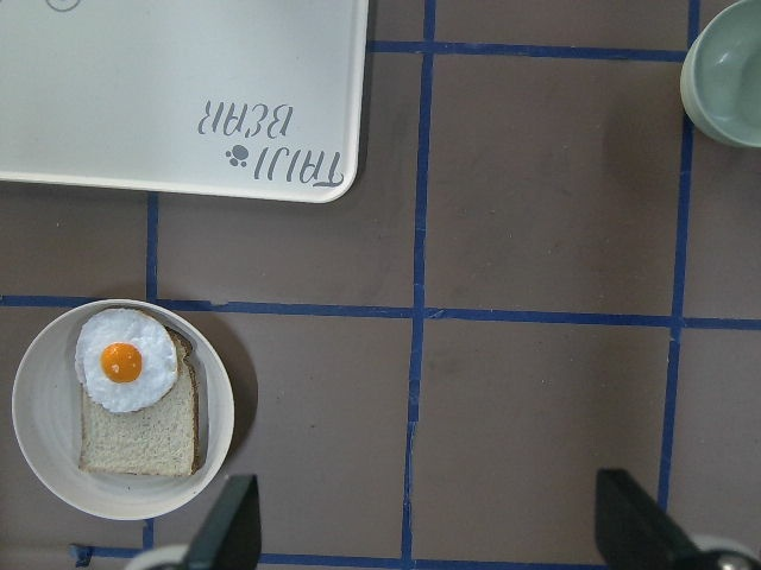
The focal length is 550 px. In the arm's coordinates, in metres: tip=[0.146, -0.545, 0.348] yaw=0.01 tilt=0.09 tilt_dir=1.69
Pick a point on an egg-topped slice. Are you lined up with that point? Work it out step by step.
Egg-topped slice: at (125, 356)
Going straight down, the gripper lands at: (401, 347)
Gap right in the picture ≈ -0.242 m
Gap up in the picture ≈ -0.001 m
Picture right, in the arm's axes = (cos(yaw), sin(yaw)) = (cos(0.01), sin(0.01)) = (1.000, 0.010)
Picture up, in the arm's axes = (-sin(yaw), cos(yaw)) = (-0.010, 1.000)
Move = gap right × picture right + gap up × picture up = -0.242 × (1.000, 0.010) + (-0.001) × (-0.010, 1.000) = (-0.242, -0.003) m
Goal = tip + move = (0.146, -0.545) + (-0.242, -0.003) = (-0.096, -0.548) m
Distance to move = √((-0.242)² + (-0.003)²) = 0.242 m
Lined up (within 0.02 m)? 0.242 ≥ 0.02, so no
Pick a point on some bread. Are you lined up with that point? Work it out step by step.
Bread: at (151, 439)
Going straight down, the gripper lands at: (401, 347)
Gap right in the picture ≈ -0.229 m
Gap up in the picture ≈ -0.080 m
Picture right, in the arm's axes = (cos(yaw), sin(yaw)) = (cos(0.01), sin(0.01)) = (1.000, 0.010)
Picture up, in the arm's axes = (-sin(yaw), cos(yaw)) = (-0.010, 1.000)
Move = gap right × picture right + gap up × picture up = -0.229 × (1.000, 0.010) + (-0.080) × (-0.010, 1.000) = (-0.228, -0.082) m
Goal = tip + move = (0.146, -0.545) + (-0.228, -0.082) = (-0.082, -0.627) m
Distance to move = √((-0.228)² + (-0.082)²) = 0.242 m
Lined up (within 0.02 m)? 0.242 ≥ 0.02, so no
